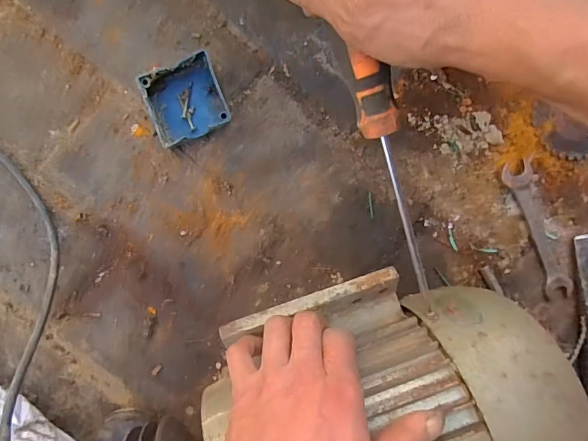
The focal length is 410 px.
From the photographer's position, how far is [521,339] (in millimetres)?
308

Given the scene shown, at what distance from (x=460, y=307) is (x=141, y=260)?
0.313m

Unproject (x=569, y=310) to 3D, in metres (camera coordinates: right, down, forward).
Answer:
(0.336, 0.110, 0.537)

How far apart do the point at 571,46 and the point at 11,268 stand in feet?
1.606

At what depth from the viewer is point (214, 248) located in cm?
44.4

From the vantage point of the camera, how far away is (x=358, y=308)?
1.175 feet

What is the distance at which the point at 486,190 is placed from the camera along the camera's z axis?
0.503m

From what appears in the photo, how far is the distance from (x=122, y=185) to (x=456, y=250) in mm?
388

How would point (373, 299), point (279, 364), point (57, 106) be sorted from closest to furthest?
1. point (279, 364)
2. point (373, 299)
3. point (57, 106)

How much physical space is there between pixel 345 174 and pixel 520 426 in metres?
0.276

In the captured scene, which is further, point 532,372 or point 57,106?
point 57,106

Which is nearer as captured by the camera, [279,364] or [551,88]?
[551,88]

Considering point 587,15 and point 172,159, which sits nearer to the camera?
point 587,15

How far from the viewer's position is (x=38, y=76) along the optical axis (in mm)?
395

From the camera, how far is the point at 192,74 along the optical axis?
419 mm

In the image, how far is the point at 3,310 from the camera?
1.351 feet

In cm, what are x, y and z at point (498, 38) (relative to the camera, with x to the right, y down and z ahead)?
(8.7, -7.8, 18.3)

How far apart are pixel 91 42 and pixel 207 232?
232 mm

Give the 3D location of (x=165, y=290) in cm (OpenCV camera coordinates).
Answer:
(-14.3, 7.7, 43.9)

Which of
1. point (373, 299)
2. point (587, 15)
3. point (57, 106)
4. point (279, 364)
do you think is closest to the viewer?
point (587, 15)

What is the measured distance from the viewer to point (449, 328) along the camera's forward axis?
317 mm

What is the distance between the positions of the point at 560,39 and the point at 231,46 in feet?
1.079

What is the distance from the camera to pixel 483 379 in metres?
0.292
